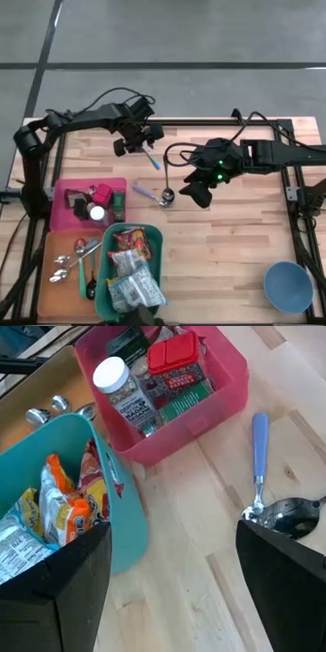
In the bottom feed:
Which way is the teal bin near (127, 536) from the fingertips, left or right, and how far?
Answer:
Left 39 mm.
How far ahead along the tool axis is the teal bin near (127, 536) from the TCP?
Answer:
192 mm.
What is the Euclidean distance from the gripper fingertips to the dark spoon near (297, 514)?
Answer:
236 mm.
